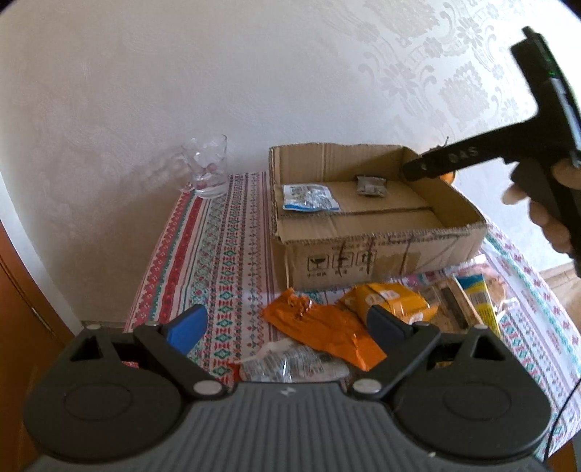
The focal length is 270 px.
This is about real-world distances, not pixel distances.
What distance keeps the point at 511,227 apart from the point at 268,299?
885mm

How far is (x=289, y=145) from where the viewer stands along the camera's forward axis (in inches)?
16.76

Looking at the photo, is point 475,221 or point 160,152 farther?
point 160,152

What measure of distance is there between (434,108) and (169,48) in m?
0.524

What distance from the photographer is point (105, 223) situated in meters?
0.535

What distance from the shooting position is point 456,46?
1.191ft

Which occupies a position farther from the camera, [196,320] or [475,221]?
[475,221]

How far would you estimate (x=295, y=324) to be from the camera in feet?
0.786

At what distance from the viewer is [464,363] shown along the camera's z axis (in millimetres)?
60

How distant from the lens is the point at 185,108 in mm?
419

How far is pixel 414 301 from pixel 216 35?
48.2 centimetres

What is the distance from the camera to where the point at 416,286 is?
28.4 cm

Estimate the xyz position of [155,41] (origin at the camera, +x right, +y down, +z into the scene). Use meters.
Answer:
(-0.229, -0.353, 0.330)

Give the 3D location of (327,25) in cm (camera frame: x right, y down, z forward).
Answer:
(6.9, -37.7, 35.0)

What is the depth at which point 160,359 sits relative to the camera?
6.9cm

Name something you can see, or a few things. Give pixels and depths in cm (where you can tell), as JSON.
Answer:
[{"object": "orange wrapper", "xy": [327, 327], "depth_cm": 22.6}, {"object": "white-and-blue snack packet", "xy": [311, 198], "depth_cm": 37.4}, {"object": "glass mug", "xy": [207, 171]}, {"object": "wooden door", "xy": [22, 327]}, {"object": "clear silver packet", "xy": [291, 365]}, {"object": "yellow-orange packet", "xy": [390, 301], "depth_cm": 21.8}]

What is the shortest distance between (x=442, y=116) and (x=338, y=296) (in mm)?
468

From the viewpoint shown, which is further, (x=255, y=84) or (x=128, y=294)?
(x=128, y=294)
